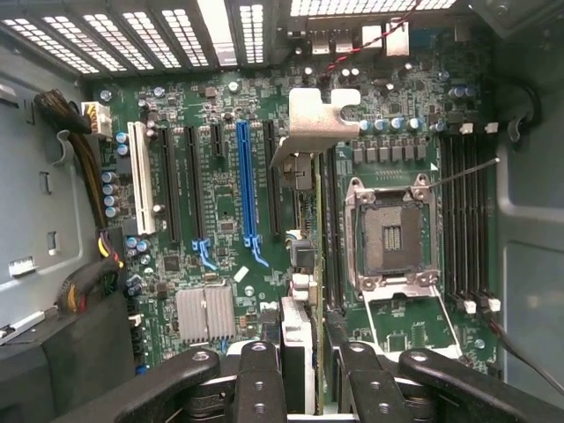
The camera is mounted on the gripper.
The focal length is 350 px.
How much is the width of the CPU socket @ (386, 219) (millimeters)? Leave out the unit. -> 77
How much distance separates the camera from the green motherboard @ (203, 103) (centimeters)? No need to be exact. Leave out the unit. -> 27
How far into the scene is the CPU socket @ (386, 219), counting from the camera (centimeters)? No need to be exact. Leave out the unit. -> 28
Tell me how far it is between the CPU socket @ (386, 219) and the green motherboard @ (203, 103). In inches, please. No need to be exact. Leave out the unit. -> 7
